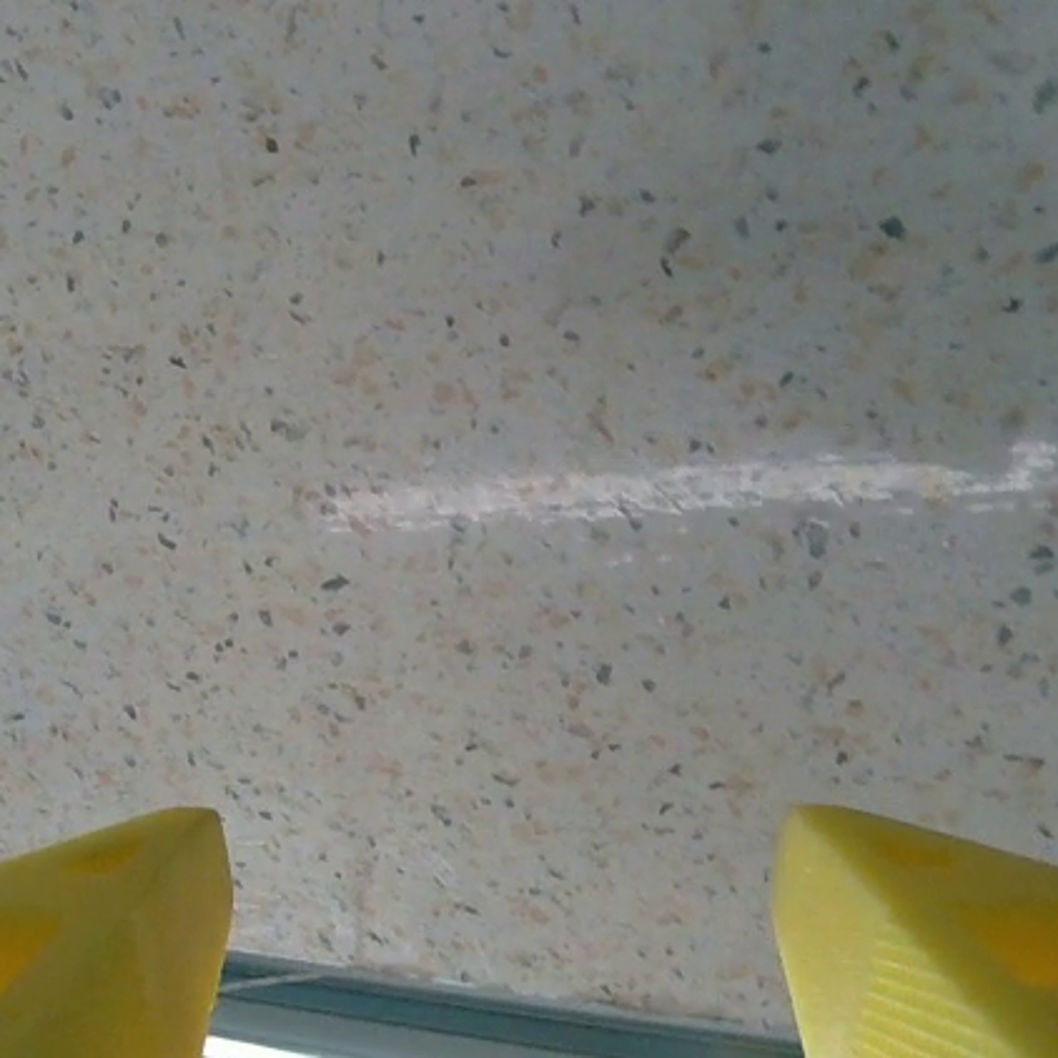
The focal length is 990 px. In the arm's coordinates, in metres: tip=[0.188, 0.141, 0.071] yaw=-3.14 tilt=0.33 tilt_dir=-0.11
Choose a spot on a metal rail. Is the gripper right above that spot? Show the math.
Metal rail: pixel (482, 1021)
Where the gripper would land: (635, 553)
Gap right in the image ≈ -0.030 m
Gap up in the image ≈ -0.128 m
Image right, in the arm's axes = (cos(yaw), sin(yaw)) = (cos(-3.14), sin(-3.14)) = (-1.000, -0.002)
Image up, in the arm's axes = (-sin(yaw), cos(yaw)) = (0.002, -1.000)
Move = gap right × image right + gap up × image up = -0.030 × (-1.000, -0.002) + (-0.128) × (0.002, -1.000) = (0.030, 0.128) m
Target = tip + move = (0.188, 0.141) + (0.030, 0.128) = (0.218, 0.269) m
Length of the move = √(0.030² + 0.128²) = 0.131 m
Lined up (within 0.02 m)? 0.131 ≥ 0.02, so no
